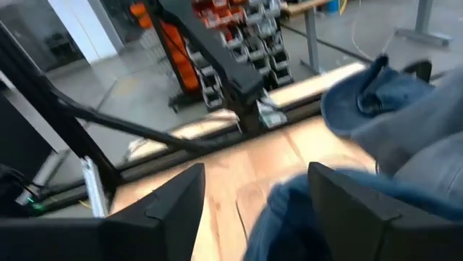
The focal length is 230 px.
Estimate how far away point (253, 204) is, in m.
0.422
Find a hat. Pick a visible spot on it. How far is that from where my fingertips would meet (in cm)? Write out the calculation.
Where the fingertips would meet: pixel (255, 171), depth ≈ 10.9 cm
Hat: pixel (380, 90), depth ≈ 49.9 cm
Forward = object depth − fingertip depth = 49.9 − 10.9 = 39.0 cm
Right of the fingertips ≈ 30.9 cm
Down from the fingertips ≈ -10.8 cm
Straight-line distance = √(forward² + right² + down²) = √(39.0² + 30.9² + (-10.8)²) = 50.9 cm
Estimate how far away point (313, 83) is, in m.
0.685
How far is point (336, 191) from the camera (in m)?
0.079
